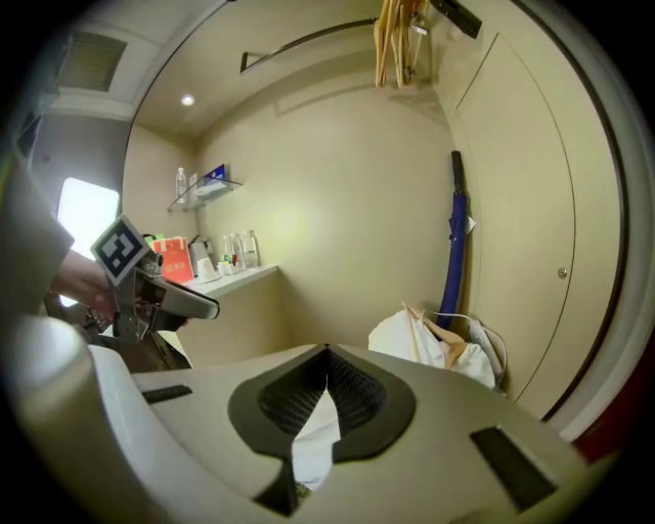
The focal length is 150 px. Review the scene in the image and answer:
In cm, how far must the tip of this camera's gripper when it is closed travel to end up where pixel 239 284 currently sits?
59.5

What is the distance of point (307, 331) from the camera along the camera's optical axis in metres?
0.851

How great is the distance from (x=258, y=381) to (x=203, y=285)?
700 millimetres

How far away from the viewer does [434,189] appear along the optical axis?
0.514 meters

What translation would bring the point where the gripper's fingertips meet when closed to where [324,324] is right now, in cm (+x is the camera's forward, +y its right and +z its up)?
(69.9, -1.5, -27.0)

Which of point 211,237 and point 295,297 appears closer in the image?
point 295,297

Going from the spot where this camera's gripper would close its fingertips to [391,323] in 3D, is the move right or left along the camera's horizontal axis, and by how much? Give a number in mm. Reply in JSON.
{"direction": "right", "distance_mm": 230}

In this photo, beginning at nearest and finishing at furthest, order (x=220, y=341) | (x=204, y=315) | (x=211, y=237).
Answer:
(x=204, y=315)
(x=220, y=341)
(x=211, y=237)

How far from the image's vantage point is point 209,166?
32.82 inches

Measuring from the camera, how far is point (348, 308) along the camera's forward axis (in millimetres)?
741

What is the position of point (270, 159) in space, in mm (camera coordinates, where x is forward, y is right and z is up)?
(692, -304, 555)

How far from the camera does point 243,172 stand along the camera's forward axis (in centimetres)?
75.8

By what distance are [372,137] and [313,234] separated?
506 mm

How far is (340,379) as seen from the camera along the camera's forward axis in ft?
0.285

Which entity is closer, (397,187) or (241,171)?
(397,187)

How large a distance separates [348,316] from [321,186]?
631mm

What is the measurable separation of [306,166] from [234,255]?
1.839 ft

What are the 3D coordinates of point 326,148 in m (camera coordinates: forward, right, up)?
(0.604, -0.009, 0.524)

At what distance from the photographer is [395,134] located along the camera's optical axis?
0.505m

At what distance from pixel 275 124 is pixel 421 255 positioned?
3.209 ft

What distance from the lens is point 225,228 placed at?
0.886 metres

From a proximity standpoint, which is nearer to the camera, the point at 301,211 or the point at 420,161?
the point at 420,161

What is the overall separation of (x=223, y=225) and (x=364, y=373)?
112.6cm

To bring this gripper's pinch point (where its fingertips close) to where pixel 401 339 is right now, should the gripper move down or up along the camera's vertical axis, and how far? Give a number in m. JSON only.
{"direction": "down", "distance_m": 0.176}

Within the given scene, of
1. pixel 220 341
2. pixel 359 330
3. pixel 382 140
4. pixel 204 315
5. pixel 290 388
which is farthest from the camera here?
pixel 359 330

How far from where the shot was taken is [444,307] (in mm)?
521

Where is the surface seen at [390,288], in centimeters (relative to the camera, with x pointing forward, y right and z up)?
(65.6, 27.2, -10.2)
